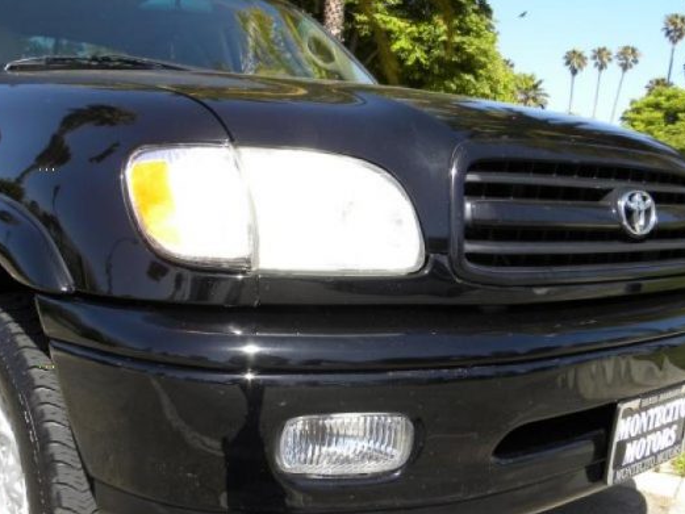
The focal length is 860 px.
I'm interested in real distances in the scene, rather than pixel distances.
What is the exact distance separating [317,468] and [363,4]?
1086cm

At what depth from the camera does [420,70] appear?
2024 centimetres

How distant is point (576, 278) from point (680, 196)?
667 mm

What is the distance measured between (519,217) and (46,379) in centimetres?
108

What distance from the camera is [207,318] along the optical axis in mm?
1582

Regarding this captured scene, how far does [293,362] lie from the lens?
5.06 ft

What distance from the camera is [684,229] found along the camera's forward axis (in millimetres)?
2465

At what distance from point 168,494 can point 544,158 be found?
3.65 feet

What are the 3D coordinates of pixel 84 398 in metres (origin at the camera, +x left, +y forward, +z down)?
(0.50, 1.64, 0.28)

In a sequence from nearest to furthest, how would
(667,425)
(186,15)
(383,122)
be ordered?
(383,122)
(667,425)
(186,15)

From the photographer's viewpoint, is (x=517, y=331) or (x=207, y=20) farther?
(x=207, y=20)

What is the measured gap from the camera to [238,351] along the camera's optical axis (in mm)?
1525

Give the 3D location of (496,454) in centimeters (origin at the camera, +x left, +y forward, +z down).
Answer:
(-32, 181, 42)

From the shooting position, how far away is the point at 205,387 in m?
1.51

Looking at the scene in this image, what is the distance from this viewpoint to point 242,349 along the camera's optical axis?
1.53 metres

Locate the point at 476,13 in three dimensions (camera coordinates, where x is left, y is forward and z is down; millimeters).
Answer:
(-3347, 22029, -6085)

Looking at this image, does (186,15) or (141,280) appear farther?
(186,15)

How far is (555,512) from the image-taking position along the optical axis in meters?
3.02

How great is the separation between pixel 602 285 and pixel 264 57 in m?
1.56

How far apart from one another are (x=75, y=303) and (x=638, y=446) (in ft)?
4.53

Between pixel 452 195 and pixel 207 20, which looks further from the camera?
pixel 207 20

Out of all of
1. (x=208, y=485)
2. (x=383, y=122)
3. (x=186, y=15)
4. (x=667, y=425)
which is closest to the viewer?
(x=208, y=485)

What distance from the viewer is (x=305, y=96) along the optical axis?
1.99 m
